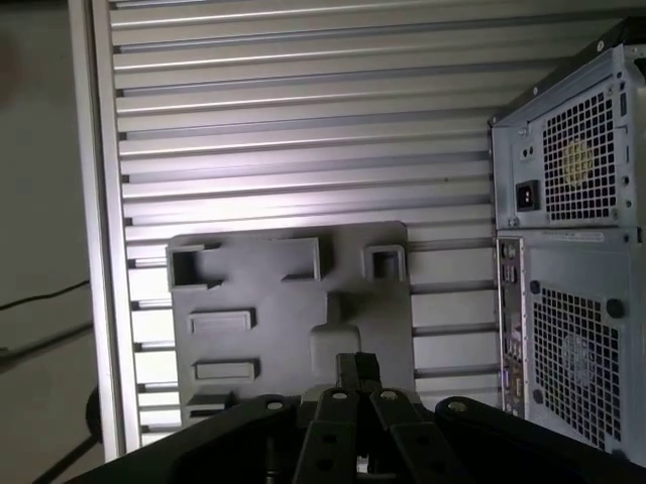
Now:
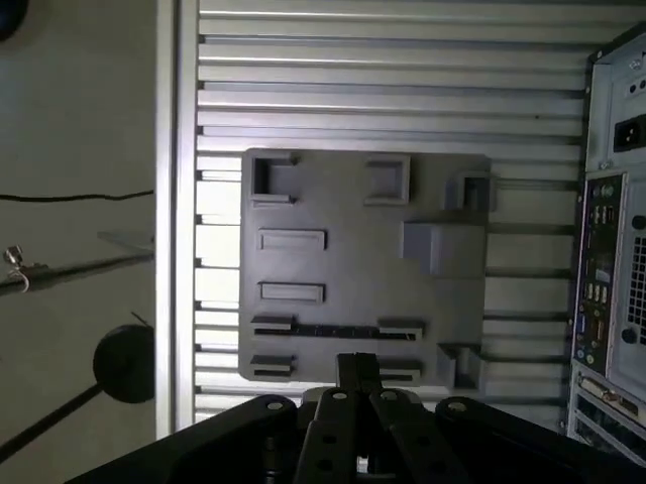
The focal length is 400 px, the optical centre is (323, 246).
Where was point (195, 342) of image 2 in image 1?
[140, 424]
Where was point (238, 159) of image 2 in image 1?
[166, 246]
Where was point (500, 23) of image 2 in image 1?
[400, 95]
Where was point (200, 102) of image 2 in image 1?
[125, 195]
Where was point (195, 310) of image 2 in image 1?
[138, 392]
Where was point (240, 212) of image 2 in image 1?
[171, 296]
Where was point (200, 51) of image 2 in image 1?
[121, 148]
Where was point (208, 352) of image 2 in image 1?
[154, 432]
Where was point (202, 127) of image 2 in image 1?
[130, 219]
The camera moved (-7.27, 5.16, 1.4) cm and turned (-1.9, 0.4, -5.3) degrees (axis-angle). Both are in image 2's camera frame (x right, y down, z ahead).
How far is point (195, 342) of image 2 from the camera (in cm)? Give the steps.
Same point in image 1: (140, 424)
Lens distortion: small
Corrected for the turn = (140, 424) rotated by (1.9, -0.4, 5.3) degrees = (124, 391)
Shift in x = 124 - 195 = -71 px
Pixels from centre = 124 - 323 = -199 px
Depth = (focal length · move right - pixels from centre · move ahead) / shift = (400 · (-7.27) - (-199) · 1.4) / (-71) = (-2908 - (-278.6)) / (-71) = -2629.4 / (-71) = 37.0 cm
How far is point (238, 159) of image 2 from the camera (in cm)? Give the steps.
Same point in image 1: (166, 246)
Lens distortion: small
Corrected for the turn = (166, 246) rotated by (1.9, -0.4, 5.3) degrees = (164, 218)
Shift in x = 164 - 238 = -74 px
Pixels from centre = 164 - 323 = -159 px
Depth = (focal length · move right - pixels from centre · move ahead) / shift = (400 · (-7.27) - (-159) · 1.4) / (-74) = (-2908 - (-222.6)) / (-74) = -2685.4 / (-74) = 36.3 cm
